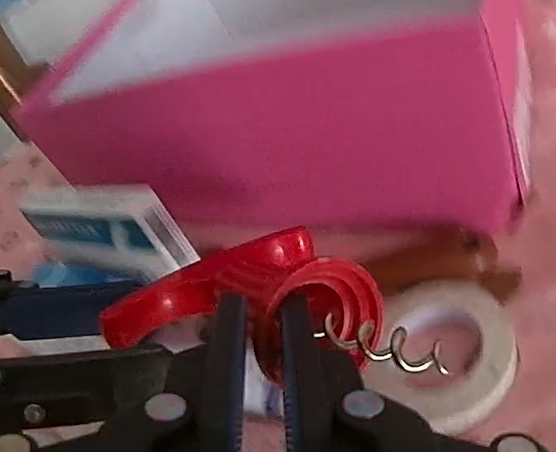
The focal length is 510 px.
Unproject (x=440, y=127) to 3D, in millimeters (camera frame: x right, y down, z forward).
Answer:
(60, -35, 176)

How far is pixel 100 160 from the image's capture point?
289 millimetres

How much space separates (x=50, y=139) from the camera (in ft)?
0.97

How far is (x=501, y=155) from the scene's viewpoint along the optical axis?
0.578ft

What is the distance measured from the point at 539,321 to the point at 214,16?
0.41m

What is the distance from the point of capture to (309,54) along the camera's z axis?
0.562ft

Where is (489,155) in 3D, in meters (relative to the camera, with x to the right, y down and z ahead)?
(0.080, -0.025, 0.178)

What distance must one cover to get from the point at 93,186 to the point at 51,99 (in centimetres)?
7.0

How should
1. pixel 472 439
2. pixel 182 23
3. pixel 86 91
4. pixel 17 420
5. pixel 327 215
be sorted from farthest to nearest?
1. pixel 182 23
2. pixel 86 91
3. pixel 327 215
4. pixel 472 439
5. pixel 17 420

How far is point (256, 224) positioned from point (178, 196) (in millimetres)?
49

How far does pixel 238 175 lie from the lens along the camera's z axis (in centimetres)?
24.7

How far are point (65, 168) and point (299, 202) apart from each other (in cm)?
17.1

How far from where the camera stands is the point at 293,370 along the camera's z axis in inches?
3.49

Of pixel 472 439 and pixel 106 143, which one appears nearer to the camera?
pixel 472 439

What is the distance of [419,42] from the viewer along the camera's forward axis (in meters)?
0.15

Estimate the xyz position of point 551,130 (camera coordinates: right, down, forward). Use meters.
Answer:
(0.141, -0.046, 0.229)

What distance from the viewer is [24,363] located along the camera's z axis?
0.11 meters

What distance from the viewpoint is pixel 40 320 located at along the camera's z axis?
0.530 ft

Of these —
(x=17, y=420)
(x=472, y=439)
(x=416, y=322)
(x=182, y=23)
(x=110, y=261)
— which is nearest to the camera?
(x=17, y=420)

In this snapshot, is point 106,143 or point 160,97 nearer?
point 160,97

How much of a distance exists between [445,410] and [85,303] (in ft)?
0.42

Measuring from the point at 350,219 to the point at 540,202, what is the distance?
92mm

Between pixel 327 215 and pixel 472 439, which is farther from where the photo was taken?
pixel 327 215
